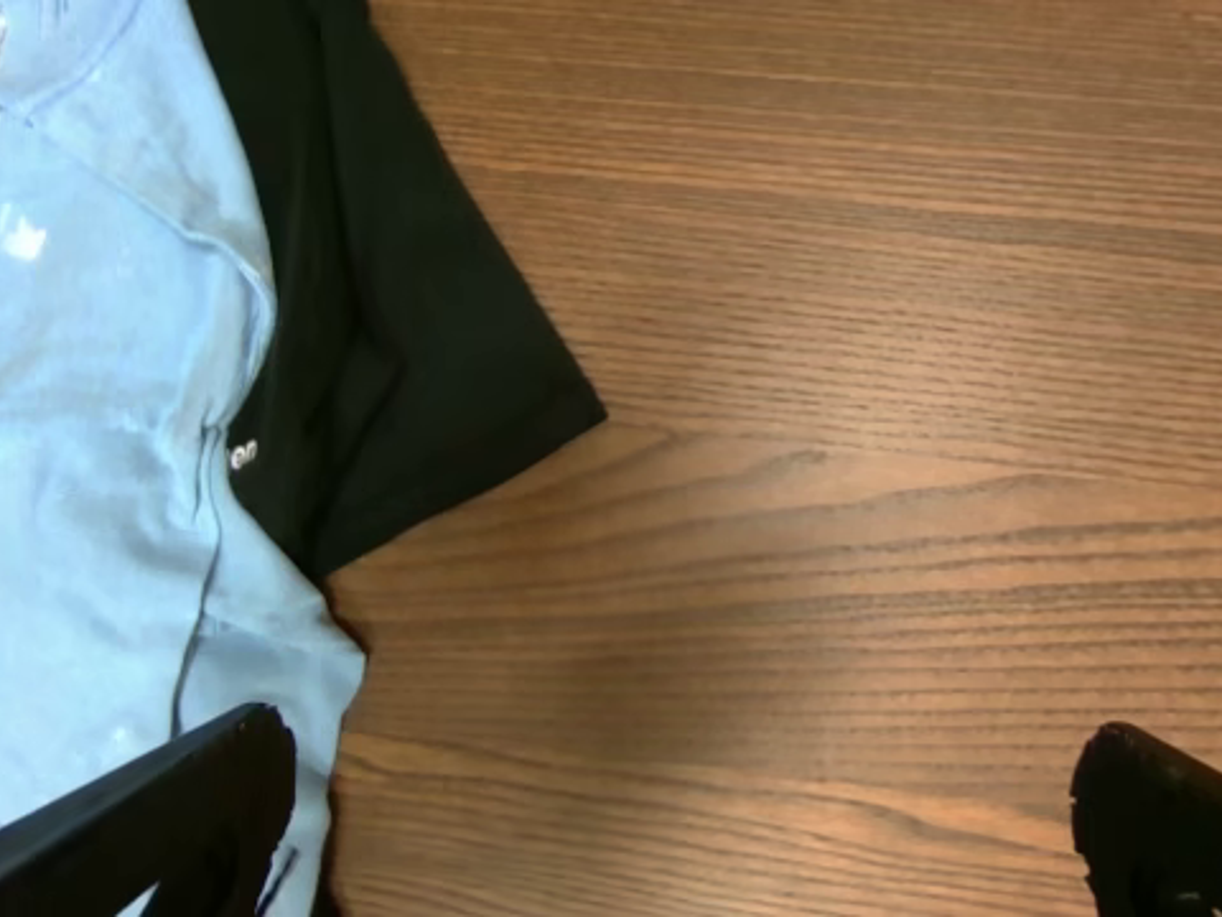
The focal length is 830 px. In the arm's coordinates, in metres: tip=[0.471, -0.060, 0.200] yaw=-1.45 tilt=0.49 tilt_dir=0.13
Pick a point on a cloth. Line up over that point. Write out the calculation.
Cloth: at (423, 393)
Spot straight below the gripper: (690, 573)
Error right in the picture ≈ -0.097 m
Error up in the picture ≈ 0.063 m
Picture right, in the arm's axes = (cos(yaw), sin(yaw)) = (cos(-1.45), sin(-1.45)) = (0.121, -0.993)
Picture up, in the arm's axes = (-sin(yaw), cos(yaw)) = (0.993, 0.121)
Move = error right · picture right + error up · picture up = -0.097 · (0.121, -0.993) + 0.063 · (0.993, 0.121) = (0.051, 0.104) m
Goal = tip + move = (0.471, -0.060) + (0.051, 0.104) = (0.522, 0.044) m
Length of the move = √(0.051² + 0.104²) = 0.116 m
Lined up already (within 0.02 m)? 0.116 ≥ 0.02, so no
